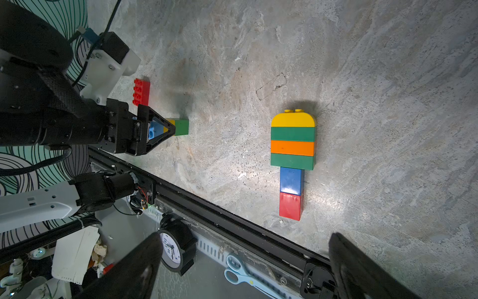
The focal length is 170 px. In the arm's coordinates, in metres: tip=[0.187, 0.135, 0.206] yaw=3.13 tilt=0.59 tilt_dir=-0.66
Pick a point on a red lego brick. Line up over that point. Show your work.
Red lego brick: pixel (291, 203)
Where the gripper would land: (299, 171)
Error right in the image ≈ -0.010 m
Error up in the image ≈ -0.049 m
Image right, in the arm's axes = (cos(yaw), sin(yaw)) = (cos(3.13), sin(3.13)) = (-1.000, 0.012)
Image up, in the arm's axes = (-sin(yaw), cos(yaw)) = (-0.012, -1.000)
Move = error right * image right + error up * image up = -0.010 * (-1.000, 0.012) + (-0.049) * (-0.012, -1.000) = (0.011, 0.049) m
New position = tip + move = (0.187, 0.135) + (0.011, 0.049) = (0.198, 0.184) m
Distance to move = sqrt(0.011^2 + 0.049^2) = 0.050 m
Already lined up (within 0.02 m)? 0.050 >= 0.02, so no
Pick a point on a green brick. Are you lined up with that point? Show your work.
Green brick: pixel (301, 162)
Where the gripper would land: (299, 171)
Error right in the image ≈ 0.002 m
Error up in the image ≈ 0.013 m
Image right, in the arm's axes = (cos(yaw), sin(yaw)) = (cos(3.13), sin(3.13)) = (-1.000, 0.012)
Image up, in the arm's axes = (-sin(yaw), cos(yaw)) = (-0.012, -1.000)
Move = error right * image right + error up * image up = 0.002 * (-1.000, 0.012) + 0.013 * (-0.012, -1.000) = (-0.002, -0.013) m
New position = tip + move = (0.187, 0.135) + (-0.002, -0.013) = (0.185, 0.122) m
Distance to move = sqrt((-0.002)^2 + (-0.013)^2) = 0.013 m
Lined up (within 0.02 m)? 0.013 < 0.02, so yes
